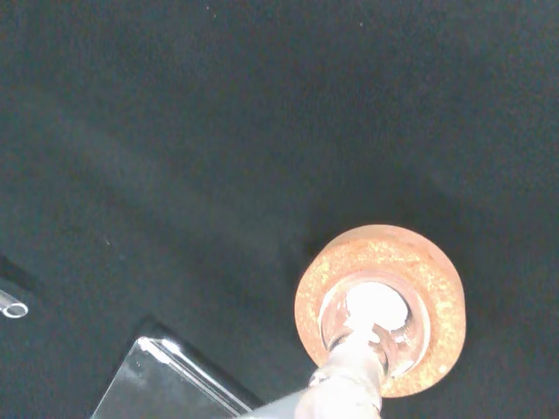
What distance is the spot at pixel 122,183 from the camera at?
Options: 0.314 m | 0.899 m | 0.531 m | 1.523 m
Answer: 0.314 m
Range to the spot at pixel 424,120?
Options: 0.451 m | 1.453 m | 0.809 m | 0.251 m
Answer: 0.251 m
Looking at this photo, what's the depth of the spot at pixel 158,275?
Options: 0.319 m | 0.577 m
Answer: 0.319 m
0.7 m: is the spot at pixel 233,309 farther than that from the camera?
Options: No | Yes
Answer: No
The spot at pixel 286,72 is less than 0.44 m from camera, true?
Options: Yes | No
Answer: Yes
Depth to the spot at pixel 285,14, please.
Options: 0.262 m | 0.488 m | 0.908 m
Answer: 0.262 m
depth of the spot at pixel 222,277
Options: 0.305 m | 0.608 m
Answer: 0.305 m
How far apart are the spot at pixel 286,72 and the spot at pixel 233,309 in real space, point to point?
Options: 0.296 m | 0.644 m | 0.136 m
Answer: 0.136 m
